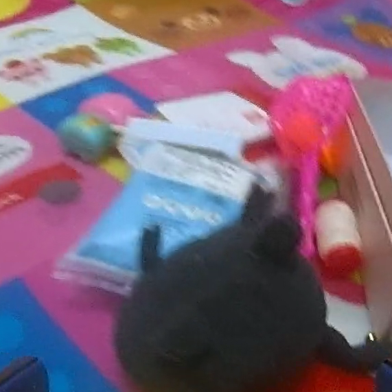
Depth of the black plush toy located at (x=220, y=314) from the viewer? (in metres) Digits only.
0.188
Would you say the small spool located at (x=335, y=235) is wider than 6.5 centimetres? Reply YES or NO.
NO
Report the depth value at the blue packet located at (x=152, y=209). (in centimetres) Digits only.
26.1
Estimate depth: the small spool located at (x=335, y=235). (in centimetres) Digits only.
29.0
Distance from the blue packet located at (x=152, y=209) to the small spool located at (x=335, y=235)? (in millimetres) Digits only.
106
